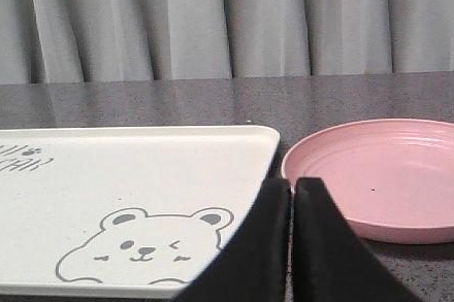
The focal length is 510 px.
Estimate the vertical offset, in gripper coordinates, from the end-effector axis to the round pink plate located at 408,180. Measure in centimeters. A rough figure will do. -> Down 16 centimeters.
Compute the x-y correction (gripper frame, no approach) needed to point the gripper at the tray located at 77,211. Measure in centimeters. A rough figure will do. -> Left 17 centimeters, down 18 centimeters.
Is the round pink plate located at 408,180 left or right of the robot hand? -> Right.
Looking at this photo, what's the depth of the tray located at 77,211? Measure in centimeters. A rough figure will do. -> About 43 centimeters.
